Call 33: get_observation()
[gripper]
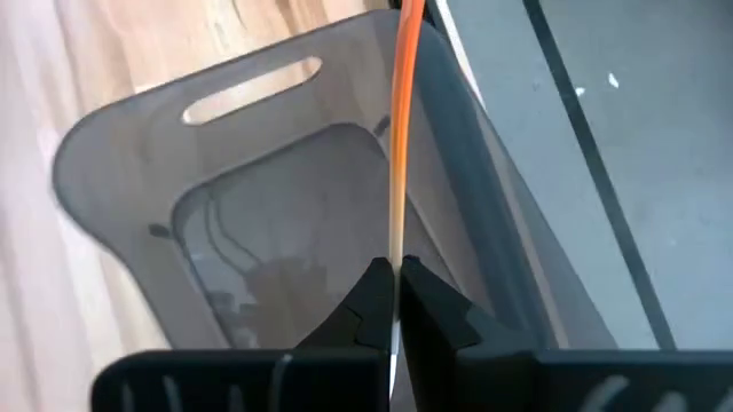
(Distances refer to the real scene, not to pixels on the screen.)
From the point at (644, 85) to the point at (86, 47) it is 182 cm.
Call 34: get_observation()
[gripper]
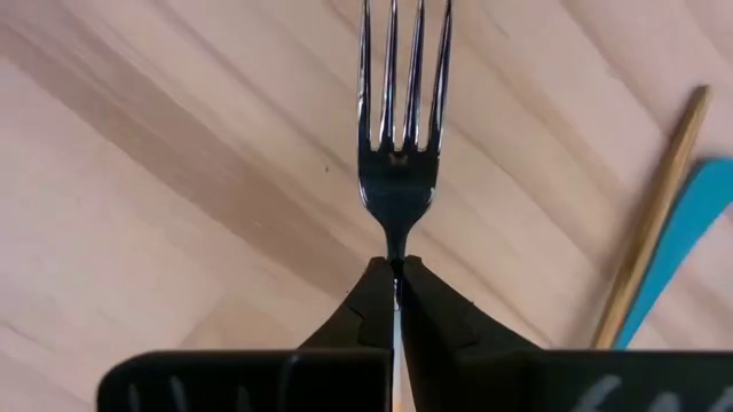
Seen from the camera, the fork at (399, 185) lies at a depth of 10 cm.
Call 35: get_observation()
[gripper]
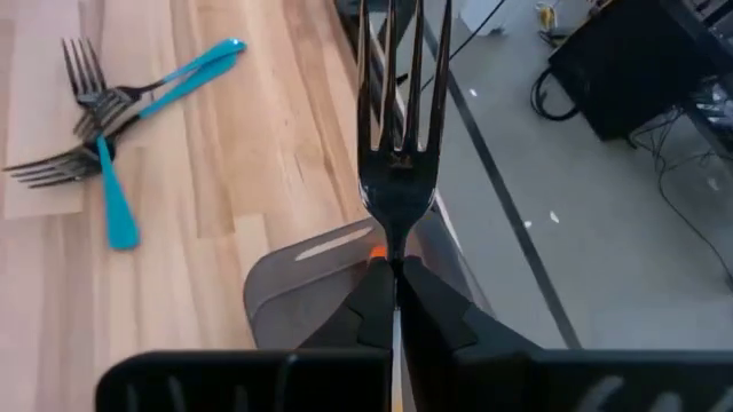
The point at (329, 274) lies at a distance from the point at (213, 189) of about 11 cm.
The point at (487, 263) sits 149 cm from the camera.
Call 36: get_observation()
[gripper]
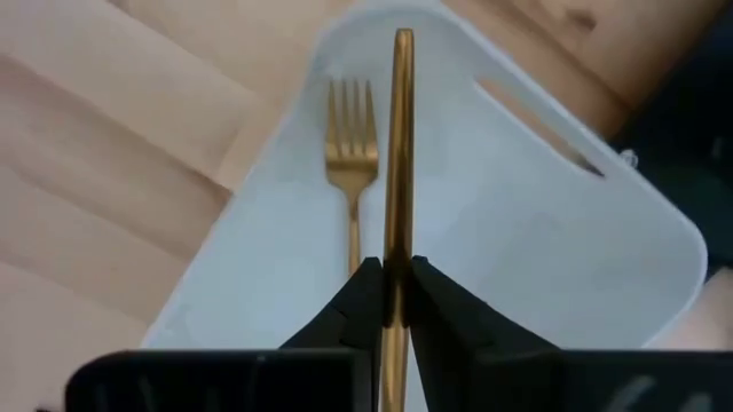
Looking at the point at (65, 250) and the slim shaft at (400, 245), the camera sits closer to the slim shaft at (400, 245).
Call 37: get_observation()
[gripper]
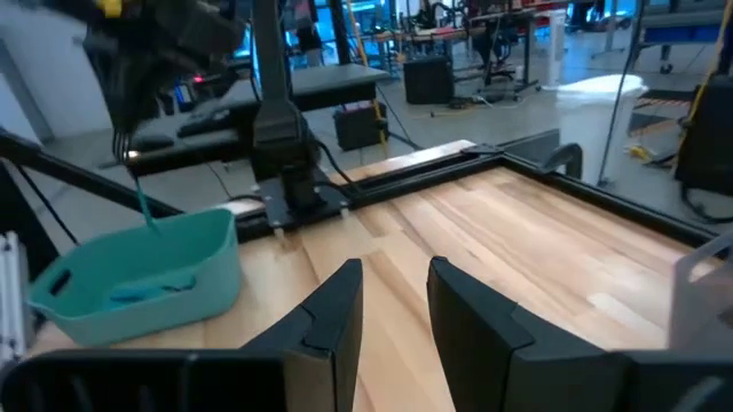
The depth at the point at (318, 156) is 58 cm.
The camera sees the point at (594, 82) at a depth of 213 cm.
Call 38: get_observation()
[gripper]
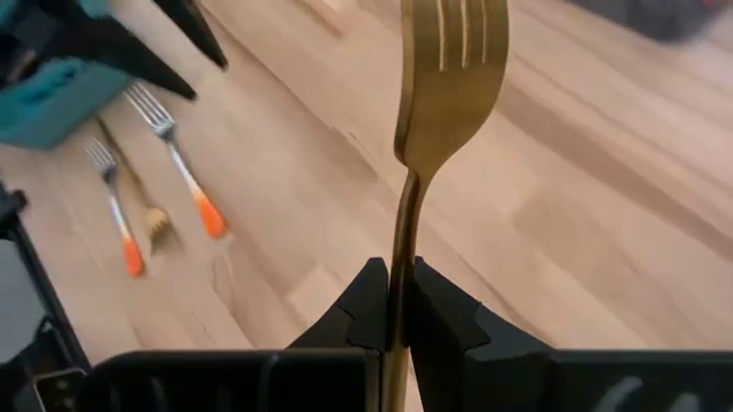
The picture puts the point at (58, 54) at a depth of 20 cm.
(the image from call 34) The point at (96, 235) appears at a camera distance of 15 cm.
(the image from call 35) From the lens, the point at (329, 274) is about 29 cm away.
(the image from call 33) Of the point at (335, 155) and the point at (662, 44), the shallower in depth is the point at (335, 155).
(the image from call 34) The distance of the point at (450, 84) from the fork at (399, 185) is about 6 cm.
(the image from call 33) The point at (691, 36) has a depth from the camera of 156 cm.
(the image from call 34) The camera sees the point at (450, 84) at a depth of 14 cm.
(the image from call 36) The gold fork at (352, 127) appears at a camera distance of 16 cm.
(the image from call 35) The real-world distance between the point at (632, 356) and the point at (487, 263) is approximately 154 cm.
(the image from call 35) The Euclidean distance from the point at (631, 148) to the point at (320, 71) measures 248 cm.
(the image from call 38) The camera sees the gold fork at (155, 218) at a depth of 38 cm.
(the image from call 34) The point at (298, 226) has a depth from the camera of 15 cm.
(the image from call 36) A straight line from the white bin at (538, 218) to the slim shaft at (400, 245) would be 12 cm long.
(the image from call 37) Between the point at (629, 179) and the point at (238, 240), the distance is 245 cm.
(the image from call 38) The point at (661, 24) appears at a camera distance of 30 cm.
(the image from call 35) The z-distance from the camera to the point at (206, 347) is 24 cm.
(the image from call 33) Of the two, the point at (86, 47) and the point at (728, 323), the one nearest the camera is the point at (86, 47).
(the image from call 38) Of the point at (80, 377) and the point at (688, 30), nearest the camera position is the point at (688, 30).
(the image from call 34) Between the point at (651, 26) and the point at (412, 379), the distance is 15 cm.
